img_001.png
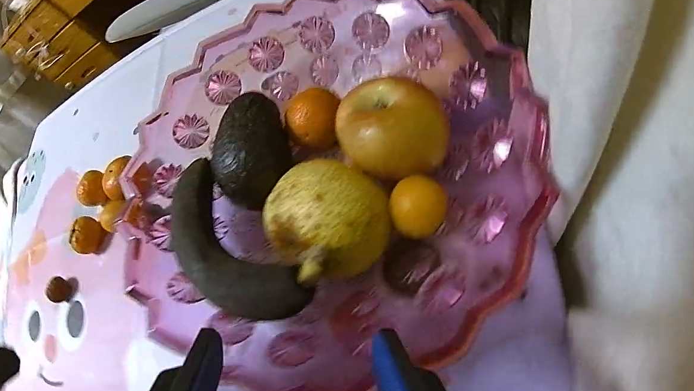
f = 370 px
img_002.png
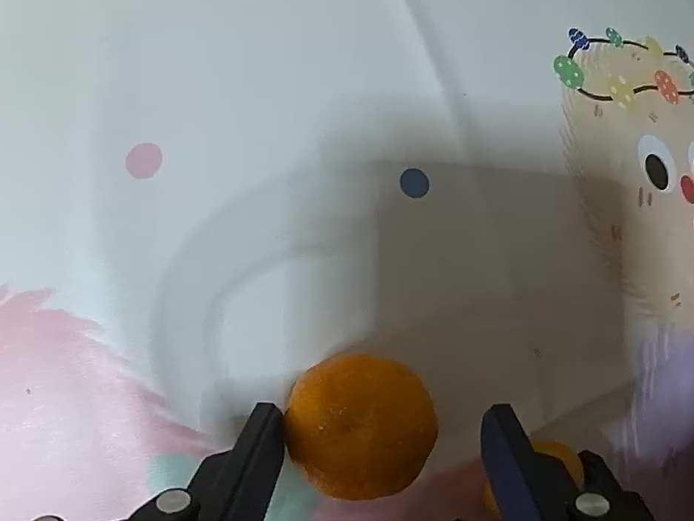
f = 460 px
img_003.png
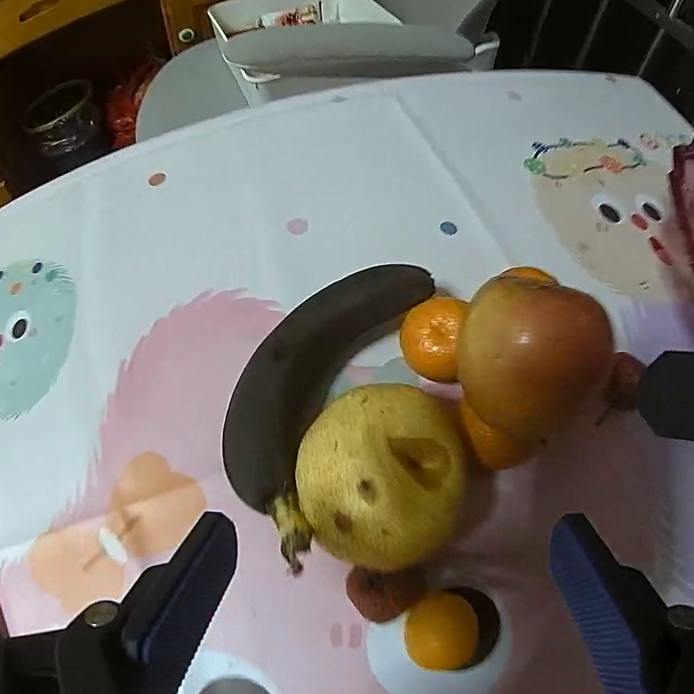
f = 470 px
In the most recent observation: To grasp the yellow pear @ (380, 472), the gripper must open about 0.065 meters.
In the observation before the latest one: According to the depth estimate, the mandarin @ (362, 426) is 0.108 meters from the camera.
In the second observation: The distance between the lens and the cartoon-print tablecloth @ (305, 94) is 0.144 meters.
